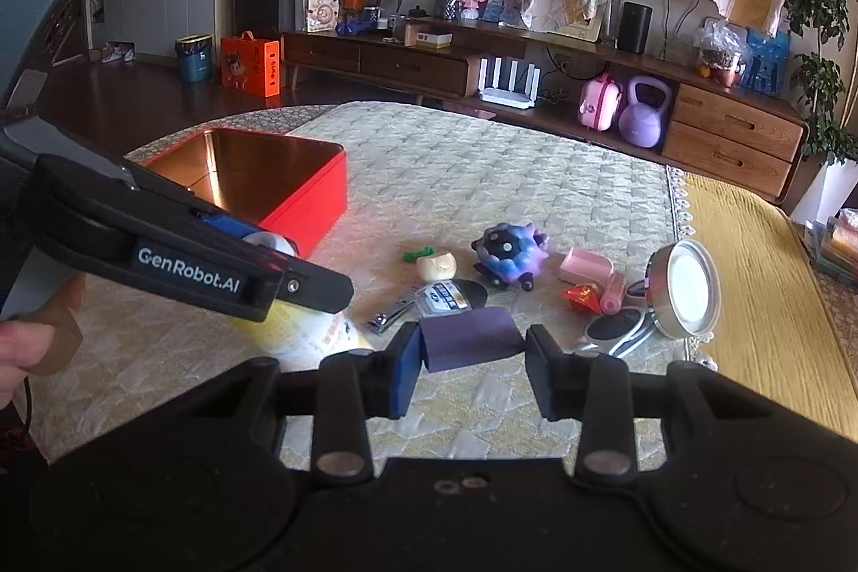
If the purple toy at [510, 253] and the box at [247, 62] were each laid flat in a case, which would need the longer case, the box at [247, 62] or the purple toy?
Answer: the box
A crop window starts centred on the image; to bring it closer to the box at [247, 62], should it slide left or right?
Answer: left
